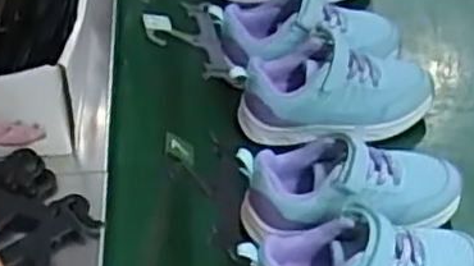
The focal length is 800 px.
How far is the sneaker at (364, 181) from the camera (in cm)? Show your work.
Opposite edges: (244, 195), (462, 178)
Real span across the view ≈ 15.9 cm
Span in pixels = √((462 - 244)² + (195 - 178)²) = 219 px
Depth = focal length · real span / span in pixels = 800 · 15.9 / 219 = 58.1 cm
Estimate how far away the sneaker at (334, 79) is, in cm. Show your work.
Opposite edges: (239, 99), (434, 90)
Real span across the view ≈ 15.8 cm
Span in pixels = √((434 - 239)² + (99 - 90)²) = 195 px
Depth = focal length · real span / span in pixels = 800 · 15.8 / 195 = 64.8 cm
